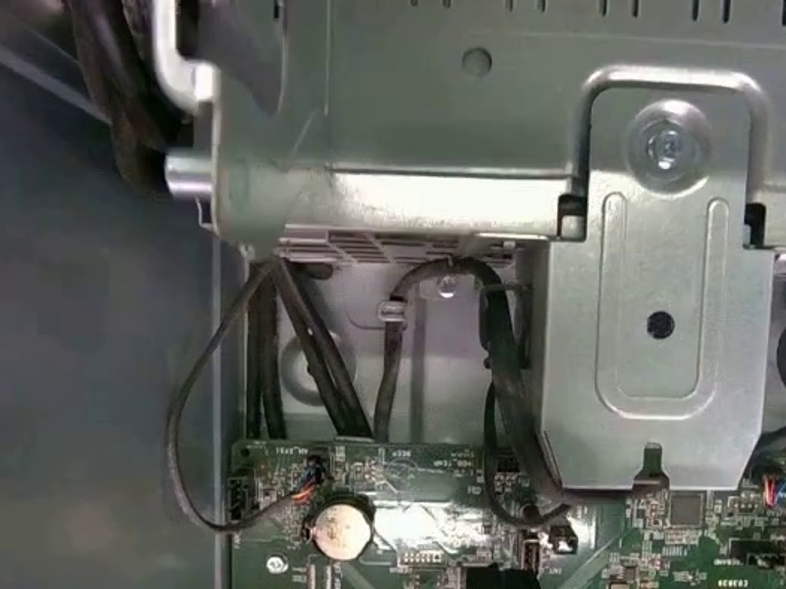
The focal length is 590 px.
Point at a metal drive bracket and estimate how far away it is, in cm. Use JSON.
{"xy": [652, 307], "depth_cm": 12.6}
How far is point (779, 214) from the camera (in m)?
0.128
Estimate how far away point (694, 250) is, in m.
0.126
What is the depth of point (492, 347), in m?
0.142
